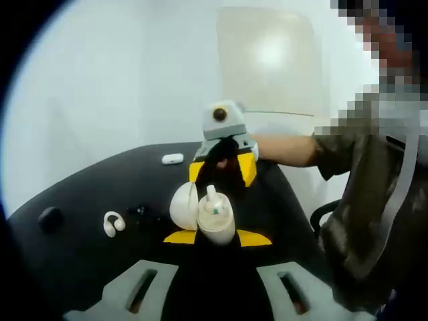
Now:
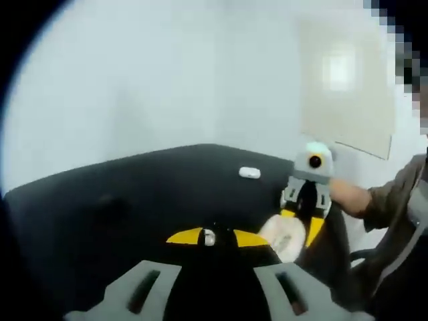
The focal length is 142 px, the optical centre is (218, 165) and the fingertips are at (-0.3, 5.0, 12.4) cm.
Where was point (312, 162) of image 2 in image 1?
[217, 116]
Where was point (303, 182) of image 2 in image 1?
[218, 140]
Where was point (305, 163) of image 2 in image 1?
[212, 120]
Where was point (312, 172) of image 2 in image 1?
[222, 126]
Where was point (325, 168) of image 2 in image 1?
[233, 117]
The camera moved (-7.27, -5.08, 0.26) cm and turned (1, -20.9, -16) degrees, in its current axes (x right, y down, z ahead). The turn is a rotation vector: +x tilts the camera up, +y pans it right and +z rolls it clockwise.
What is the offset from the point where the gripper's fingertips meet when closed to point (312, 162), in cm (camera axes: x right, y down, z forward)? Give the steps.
Match in image 1: (217, 116)
Lens distortion: too large to triangulate
Depth by eye ≈ 20.2 cm
Right of the camera ≈ 15.9 cm
Down from the camera ≈ -0.4 cm
From the fingertips = (right, down, depth) − fingertips = (15.9, -0.4, 20.2) − (-0.3, 5.0, 12.4) = (16.2, -5.4, 7.8) cm
Between the fingers? no
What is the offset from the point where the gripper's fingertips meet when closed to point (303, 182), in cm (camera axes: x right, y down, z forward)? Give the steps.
Match in image 1: (218, 140)
Lens distortion: too large to triangulate
Depth by eye ≈ 22.5 cm
Right of the camera ≈ 15.6 cm
Down from the camera ≈ 3.1 cm
From the fingertips = (right, down, depth) − fingertips = (15.6, 3.1, 22.5) − (-0.3, 5.0, 12.4) = (15.9, -1.9, 10.1) cm
Between the fingers? no
